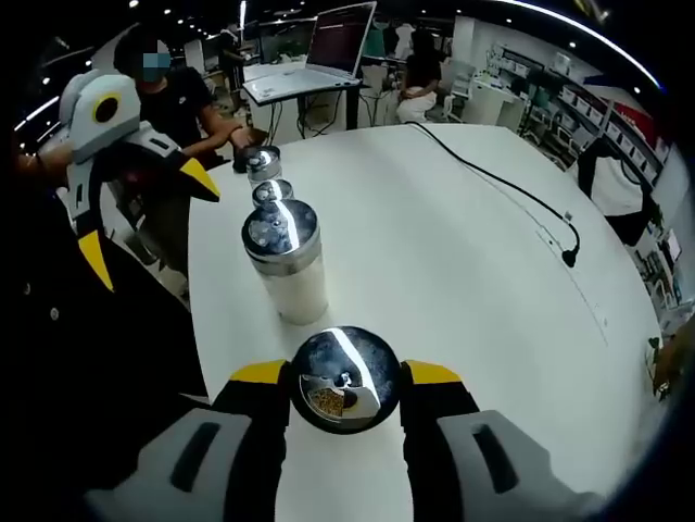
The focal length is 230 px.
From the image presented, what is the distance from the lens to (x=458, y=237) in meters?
0.30

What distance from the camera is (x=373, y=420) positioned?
90 millimetres

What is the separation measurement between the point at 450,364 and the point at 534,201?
17.61 inches

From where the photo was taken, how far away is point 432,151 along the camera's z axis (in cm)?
45.6

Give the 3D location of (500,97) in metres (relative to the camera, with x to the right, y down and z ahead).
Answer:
(2.114, -2.221, 1.953)

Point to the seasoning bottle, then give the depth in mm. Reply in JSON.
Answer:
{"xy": [344, 383], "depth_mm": 101}

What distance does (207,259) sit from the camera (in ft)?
0.90

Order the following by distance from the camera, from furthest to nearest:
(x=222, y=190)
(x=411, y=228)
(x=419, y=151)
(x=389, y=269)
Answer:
(x=419, y=151)
(x=222, y=190)
(x=411, y=228)
(x=389, y=269)

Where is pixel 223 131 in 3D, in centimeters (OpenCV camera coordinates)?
(-41.5, -44.3, 61.0)

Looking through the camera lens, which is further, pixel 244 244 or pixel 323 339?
pixel 244 244

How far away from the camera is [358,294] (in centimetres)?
25.1

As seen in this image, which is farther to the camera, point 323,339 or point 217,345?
point 217,345

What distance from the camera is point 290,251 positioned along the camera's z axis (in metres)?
0.13

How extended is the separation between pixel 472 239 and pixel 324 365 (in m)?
0.29

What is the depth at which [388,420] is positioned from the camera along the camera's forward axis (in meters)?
0.17

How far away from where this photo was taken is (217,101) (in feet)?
8.71

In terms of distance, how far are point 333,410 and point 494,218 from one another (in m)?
0.39

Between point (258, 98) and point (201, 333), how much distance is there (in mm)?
479

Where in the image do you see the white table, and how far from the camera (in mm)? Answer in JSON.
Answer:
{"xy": [467, 283], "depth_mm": 260}
